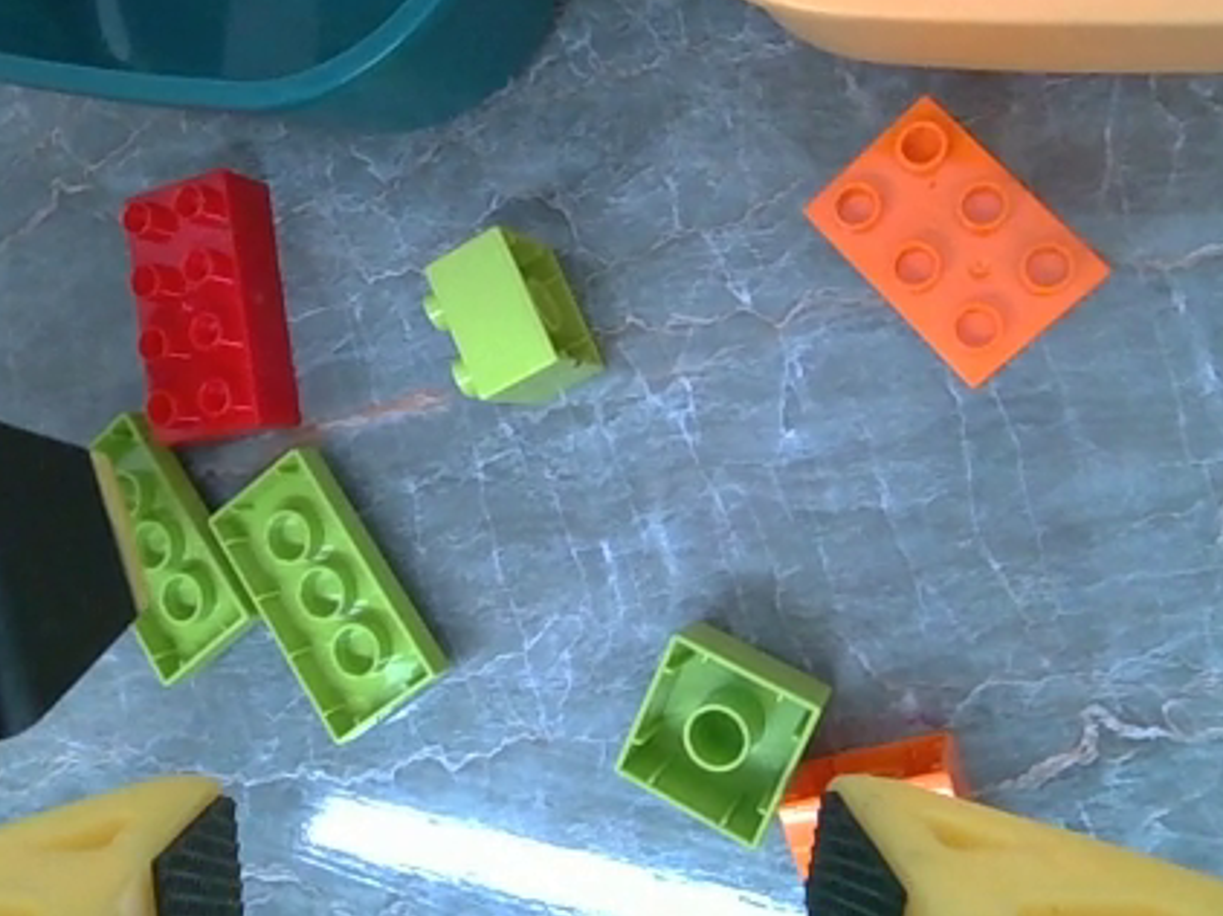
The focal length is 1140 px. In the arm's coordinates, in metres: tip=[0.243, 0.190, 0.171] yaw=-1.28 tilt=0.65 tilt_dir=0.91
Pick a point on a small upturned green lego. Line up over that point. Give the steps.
Small upturned green lego: pixel (720, 731)
Spot straight below the gripper: (824, 609)
Error right in the picture ≈ -0.019 m
Error up in the picture ≈ -0.024 m
Picture right, in the arm's axes = (cos(yaw), sin(yaw)) = (cos(-1.28), sin(-1.28)) = (0.287, -0.958)
Picture up, in the arm's axes = (-sin(yaw), cos(yaw)) = (0.958, 0.287)
Move = error right * picture right + error up * picture up = -0.019 * (0.287, -0.958) + (-0.024) * (0.958, 0.287) = (-0.028, 0.011) m
New position = tip + move = (0.243, 0.190) + (-0.028, 0.011) = (0.215, 0.201) m
Length of the move = sqrt((-0.028)^2 + 0.011^2) = 0.030 m
Lined up before moving (within 0.02 m)? 0.030 >= 0.02, so no
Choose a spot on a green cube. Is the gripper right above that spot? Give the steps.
Green cube: pixel (514, 314)
Spot straight below the gripper: (824, 609)
Error right in the picture ≈ -0.056 m
Error up in the picture ≈ 0.061 m
Picture right, in the arm's axes = (cos(yaw), sin(yaw)) = (cos(-1.28), sin(-1.28)) = (0.287, -0.958)
Picture up, in the arm's axes = (-sin(yaw), cos(yaw)) = (0.958, 0.287)
Move = error right * picture right + error up * picture up = -0.056 * (0.287, -0.958) + 0.061 * (0.958, 0.287) = (0.042, 0.071) m
New position = tip + move = (0.243, 0.190) + (0.042, 0.071) = (0.285, 0.261) m
Length of the move = sqrt(0.042^2 + 0.071^2) = 0.082 m
Lined up (within 0.02 m)? 0.082 >= 0.02, so no
